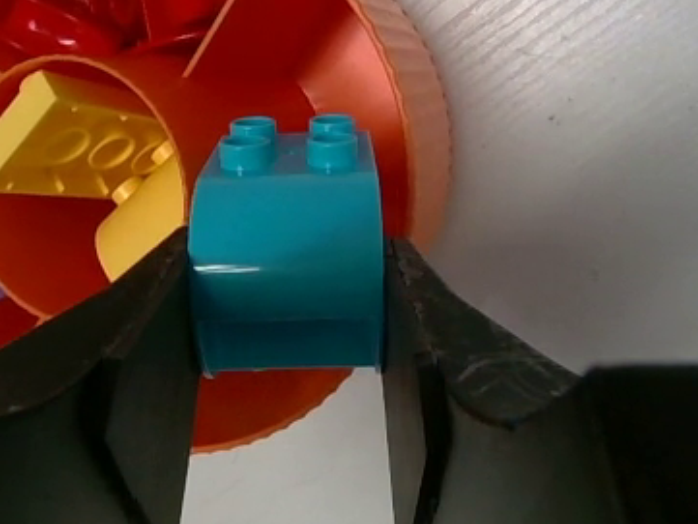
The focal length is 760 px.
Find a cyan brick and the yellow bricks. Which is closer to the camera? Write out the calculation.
Cyan brick: at (287, 240), depth ≈ 13.3 cm
Yellow bricks: at (66, 140), depth ≈ 18.2 cm
Depths: 13.3 < 18.2
Answer: cyan brick
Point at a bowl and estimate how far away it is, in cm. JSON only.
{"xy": [408, 87], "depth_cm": 17.5}
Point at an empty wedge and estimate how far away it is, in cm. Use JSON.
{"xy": [308, 49], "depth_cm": 22.4}
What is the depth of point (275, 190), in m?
0.141
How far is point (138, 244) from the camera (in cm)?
17.8
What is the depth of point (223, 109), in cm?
18.6
